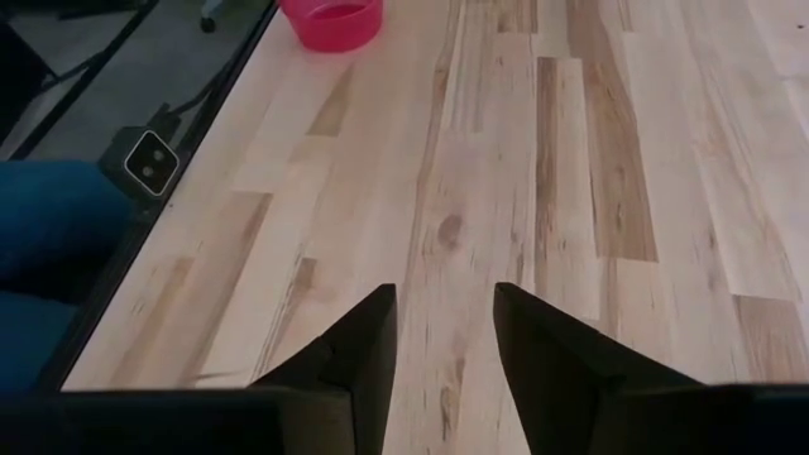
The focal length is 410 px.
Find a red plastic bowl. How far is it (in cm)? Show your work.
Location: (335, 24)
Edges: (292, 26), (379, 26)
Apparent size = 379 - 292 = 87 px
Real size ~ 9.6 cm
Depth = focal length * real size / apparent size = 410 * 9.6 / 87 = 45.2 cm
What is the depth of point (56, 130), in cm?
178.6
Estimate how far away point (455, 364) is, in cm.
27.3
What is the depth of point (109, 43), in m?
2.12
